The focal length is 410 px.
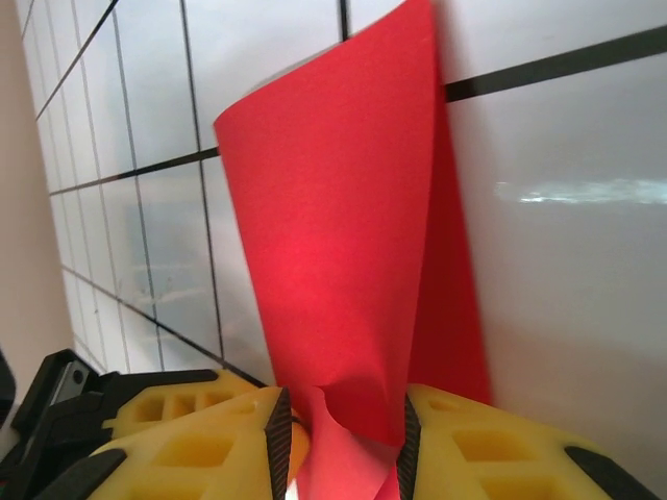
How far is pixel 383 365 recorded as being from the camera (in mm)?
115

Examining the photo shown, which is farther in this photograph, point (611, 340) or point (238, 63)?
point (238, 63)

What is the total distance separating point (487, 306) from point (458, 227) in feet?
0.061

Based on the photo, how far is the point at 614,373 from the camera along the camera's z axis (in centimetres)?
7.3

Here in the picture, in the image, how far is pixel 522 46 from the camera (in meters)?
0.076

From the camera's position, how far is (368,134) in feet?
0.346

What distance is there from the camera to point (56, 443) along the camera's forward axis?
0.136 meters

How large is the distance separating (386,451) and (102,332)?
406 millimetres

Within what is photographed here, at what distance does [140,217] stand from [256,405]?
228mm

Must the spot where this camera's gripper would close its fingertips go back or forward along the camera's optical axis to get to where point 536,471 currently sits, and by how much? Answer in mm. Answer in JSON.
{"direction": "back", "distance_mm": 36}

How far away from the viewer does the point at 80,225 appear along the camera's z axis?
0.429m

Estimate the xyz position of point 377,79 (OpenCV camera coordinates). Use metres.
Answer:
(0.011, -0.043, 0.100)

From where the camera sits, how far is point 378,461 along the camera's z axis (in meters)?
0.122

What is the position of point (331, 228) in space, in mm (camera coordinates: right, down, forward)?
(0, -8, 122)

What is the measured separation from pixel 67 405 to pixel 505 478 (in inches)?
6.04

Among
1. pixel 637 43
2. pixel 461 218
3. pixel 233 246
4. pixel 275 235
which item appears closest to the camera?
pixel 637 43

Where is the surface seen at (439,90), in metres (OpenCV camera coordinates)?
(0.023, -0.036, 0.090)

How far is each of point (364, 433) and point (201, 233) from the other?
0.402 feet

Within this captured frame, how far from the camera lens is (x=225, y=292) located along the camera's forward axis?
18.9 cm

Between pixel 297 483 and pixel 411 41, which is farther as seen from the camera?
pixel 297 483

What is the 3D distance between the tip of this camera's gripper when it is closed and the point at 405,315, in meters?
0.028

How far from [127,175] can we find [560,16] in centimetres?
27.1

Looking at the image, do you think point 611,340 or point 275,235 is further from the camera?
point 275,235

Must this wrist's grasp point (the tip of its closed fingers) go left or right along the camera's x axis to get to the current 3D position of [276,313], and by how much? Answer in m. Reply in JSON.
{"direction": "left", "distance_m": 0.023}

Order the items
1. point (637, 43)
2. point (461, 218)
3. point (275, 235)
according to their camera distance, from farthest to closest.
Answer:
point (275, 235) > point (461, 218) > point (637, 43)

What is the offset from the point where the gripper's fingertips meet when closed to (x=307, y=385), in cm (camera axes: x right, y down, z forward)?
(-1.1, 1.1, 5.0)

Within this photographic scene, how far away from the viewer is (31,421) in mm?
153
